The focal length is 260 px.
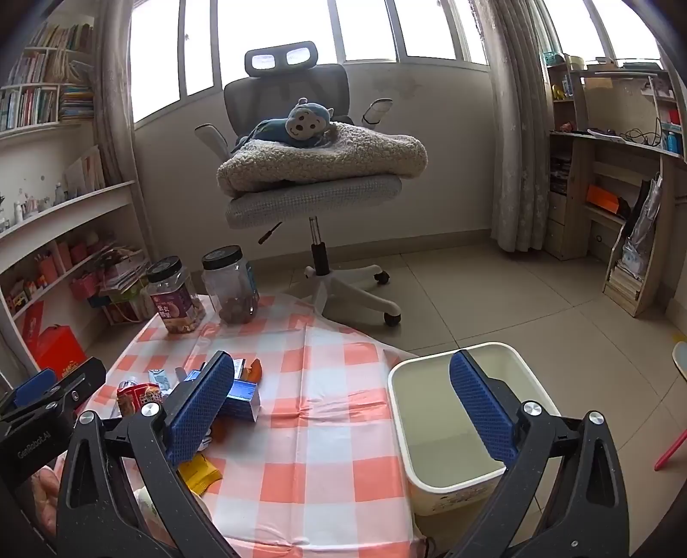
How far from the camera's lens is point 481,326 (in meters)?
0.82

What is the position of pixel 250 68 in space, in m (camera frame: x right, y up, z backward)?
(-0.388, 0.882, -0.789)

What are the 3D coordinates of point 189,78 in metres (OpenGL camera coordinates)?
(-0.870, 1.136, -0.965)

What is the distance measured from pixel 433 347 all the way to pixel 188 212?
1387 millimetres

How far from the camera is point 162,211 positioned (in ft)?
4.06

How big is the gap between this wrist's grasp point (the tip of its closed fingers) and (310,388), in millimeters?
285

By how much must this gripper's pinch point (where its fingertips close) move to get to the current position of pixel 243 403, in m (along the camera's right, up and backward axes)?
(-0.129, -0.121, -0.166)

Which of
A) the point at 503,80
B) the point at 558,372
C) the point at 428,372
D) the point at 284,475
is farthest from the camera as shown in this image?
the point at 503,80

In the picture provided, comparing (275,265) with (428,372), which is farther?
(275,265)

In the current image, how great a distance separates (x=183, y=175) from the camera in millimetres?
1177

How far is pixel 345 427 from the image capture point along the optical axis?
0.31 m

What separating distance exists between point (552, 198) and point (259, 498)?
166.6cm

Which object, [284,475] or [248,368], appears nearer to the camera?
[284,475]

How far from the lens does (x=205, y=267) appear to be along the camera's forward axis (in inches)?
20.20

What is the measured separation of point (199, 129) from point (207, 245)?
0.89 meters

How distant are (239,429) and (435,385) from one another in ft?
1.06

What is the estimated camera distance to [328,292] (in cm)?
95.4

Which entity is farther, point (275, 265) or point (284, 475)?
point (275, 265)

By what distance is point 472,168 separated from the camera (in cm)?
127.6

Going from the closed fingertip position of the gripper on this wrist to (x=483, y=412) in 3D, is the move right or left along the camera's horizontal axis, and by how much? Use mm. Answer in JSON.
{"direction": "right", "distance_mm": 48}

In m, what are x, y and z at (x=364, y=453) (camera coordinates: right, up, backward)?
(0.025, -0.209, -0.270)

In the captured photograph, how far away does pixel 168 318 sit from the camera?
530 millimetres

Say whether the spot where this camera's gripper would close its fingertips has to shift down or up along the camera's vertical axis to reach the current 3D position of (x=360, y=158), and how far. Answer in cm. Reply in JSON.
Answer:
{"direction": "up", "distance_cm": 33.1}

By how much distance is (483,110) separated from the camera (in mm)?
1123

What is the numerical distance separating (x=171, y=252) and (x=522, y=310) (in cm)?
182.5

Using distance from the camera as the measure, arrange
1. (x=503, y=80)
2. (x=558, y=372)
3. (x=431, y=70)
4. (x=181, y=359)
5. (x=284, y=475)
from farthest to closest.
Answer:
(x=431, y=70)
(x=503, y=80)
(x=558, y=372)
(x=181, y=359)
(x=284, y=475)

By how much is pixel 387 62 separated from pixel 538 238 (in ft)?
4.06
